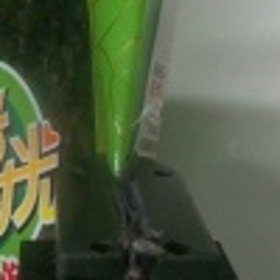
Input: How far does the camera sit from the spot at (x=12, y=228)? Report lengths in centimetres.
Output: 13.0 centimetres
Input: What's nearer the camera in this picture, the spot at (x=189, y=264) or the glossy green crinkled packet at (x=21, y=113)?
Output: the spot at (x=189, y=264)
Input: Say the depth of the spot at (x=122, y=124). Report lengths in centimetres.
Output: 10.5 centimetres
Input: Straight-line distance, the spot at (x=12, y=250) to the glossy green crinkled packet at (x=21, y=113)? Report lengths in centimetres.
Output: 3.1 centimetres
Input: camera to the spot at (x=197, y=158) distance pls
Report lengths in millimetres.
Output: 178 millimetres
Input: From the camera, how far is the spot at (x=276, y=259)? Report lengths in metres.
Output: 0.155 metres
